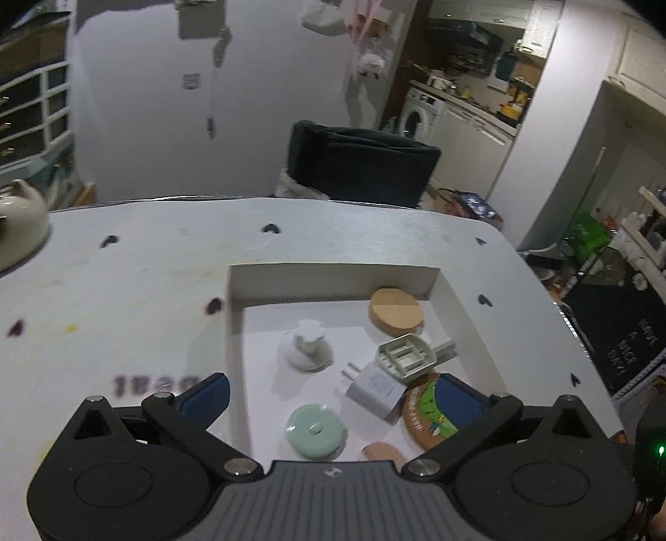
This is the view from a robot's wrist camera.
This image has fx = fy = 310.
Suppose a cable pulls the wooden disc at column 396, row 312 and the mint-green round disc at column 315, row 430 toward the lens at the same speed. Does the wooden disc at column 396, row 312 arrive first? no
Does the wooden disc at column 396, row 312 miss out on being the less distant of it and the mint-green round disc at column 315, row 430 from the lens? yes
